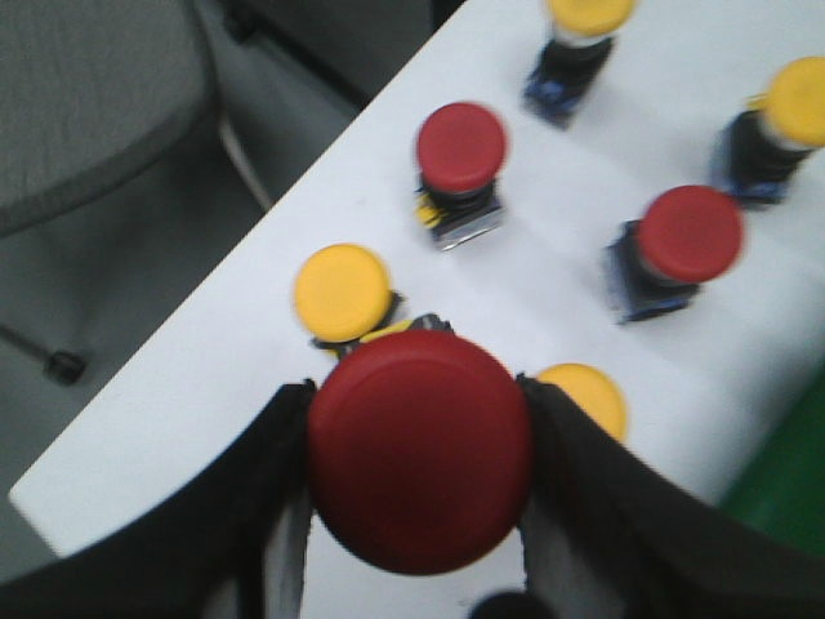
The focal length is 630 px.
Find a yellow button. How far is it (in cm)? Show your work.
Position in the image: (342, 284)
Edge pixels: (294, 292), (391, 292)
Size in the image = 391 - 294 = 97 px
Real size ≈ 3.7 cm
Depth = focal length × real size / size in the image = 630 × 3.7 / 97 = 24.0 cm
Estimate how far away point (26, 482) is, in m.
0.304
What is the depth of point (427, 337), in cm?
11.3
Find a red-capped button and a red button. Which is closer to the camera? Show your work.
Red-capped button: pixel (422, 445), depth ≈ 10.6 cm
Red button: pixel (691, 232), depth ≈ 23.3 cm
Comparison: 10.6 < 23.3
Closer to the camera: red-capped button
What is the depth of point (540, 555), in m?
0.106
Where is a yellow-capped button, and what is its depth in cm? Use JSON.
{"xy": [794, 99], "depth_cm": 24.4}
